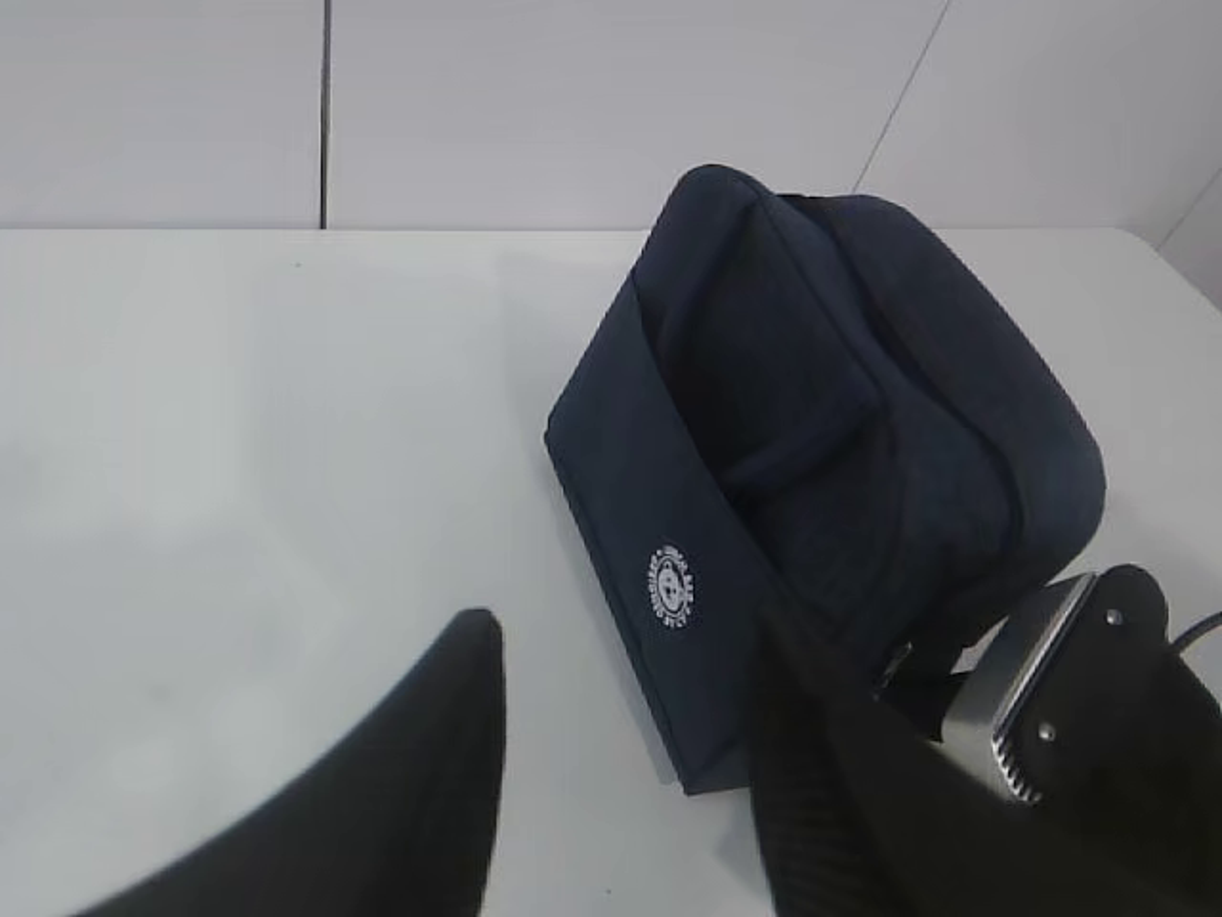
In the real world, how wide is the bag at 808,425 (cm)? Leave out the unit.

21

